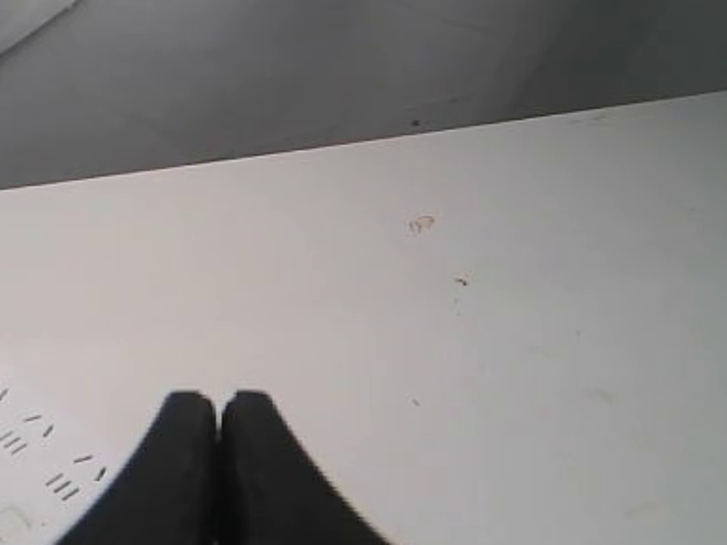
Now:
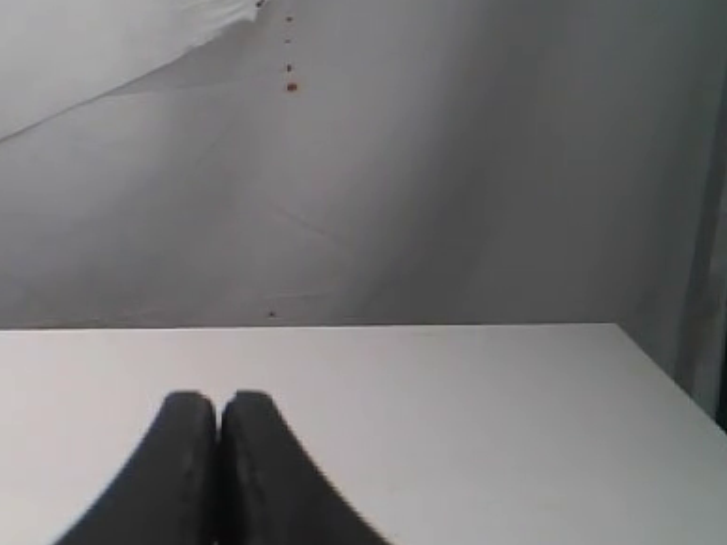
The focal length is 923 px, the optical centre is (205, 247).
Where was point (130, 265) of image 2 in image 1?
[261, 91]
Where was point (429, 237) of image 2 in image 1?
[588, 12]
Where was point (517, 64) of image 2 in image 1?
out of view
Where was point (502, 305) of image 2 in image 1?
[678, 77]
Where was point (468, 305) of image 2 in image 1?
[638, 82]
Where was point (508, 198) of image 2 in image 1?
out of view
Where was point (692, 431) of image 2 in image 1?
out of view
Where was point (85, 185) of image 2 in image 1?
[203, 11]
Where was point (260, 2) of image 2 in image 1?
out of view
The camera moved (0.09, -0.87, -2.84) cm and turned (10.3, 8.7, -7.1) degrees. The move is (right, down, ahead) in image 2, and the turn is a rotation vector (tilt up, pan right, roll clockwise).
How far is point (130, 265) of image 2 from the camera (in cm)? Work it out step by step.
Same point in image 1: (261, 91)
Lens distortion: small
With the camera's turn undone = (261, 91) rotated by (-10.3, -8.7, 7.1) degrees = (129, 258)
Shift in y = 258 - 265 = -7 px, too small to triangulate
Depth: about 103.1 cm
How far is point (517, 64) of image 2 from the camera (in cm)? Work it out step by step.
Same point in image 1: out of view, so can't triangulate
Depth: about 96.8 cm
